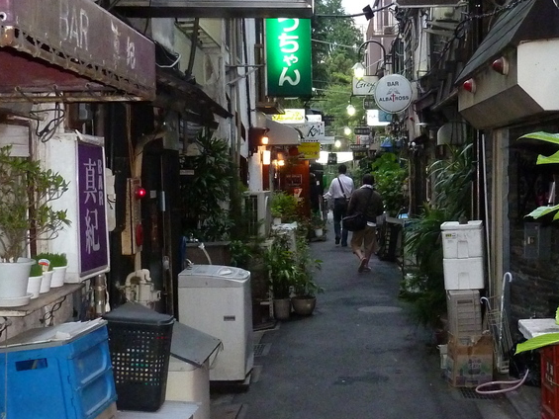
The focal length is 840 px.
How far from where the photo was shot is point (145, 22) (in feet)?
31.8

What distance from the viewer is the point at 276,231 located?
16.7 meters

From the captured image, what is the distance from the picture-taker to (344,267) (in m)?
23.2

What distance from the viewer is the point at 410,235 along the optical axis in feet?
43.2

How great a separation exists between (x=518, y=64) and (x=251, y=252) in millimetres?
7086

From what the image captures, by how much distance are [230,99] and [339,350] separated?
7.12 meters

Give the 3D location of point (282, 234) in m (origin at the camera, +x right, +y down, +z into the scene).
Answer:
(0.07, 0.49, 16.44)

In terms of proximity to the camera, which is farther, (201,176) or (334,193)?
(334,193)

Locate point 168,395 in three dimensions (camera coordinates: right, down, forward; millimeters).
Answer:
(-894, 1517, 6922)

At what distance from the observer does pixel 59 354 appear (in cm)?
513

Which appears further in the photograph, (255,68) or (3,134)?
(255,68)

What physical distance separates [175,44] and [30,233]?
275 inches

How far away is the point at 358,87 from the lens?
2246 centimetres

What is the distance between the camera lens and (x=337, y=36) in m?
44.9

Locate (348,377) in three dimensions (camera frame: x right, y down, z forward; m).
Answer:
(0.93, 2.24, 11.17)

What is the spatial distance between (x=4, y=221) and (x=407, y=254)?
9.03 meters

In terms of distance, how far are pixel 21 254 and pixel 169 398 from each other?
2.05 m

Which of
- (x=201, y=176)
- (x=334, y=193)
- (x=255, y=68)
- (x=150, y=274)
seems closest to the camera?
(x=150, y=274)

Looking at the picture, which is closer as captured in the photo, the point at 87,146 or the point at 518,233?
the point at 87,146

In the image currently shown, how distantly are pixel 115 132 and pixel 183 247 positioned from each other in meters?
3.99

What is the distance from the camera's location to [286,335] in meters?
13.9

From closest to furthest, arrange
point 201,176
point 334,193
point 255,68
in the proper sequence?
point 201,176
point 255,68
point 334,193

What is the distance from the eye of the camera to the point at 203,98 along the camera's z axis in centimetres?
1055
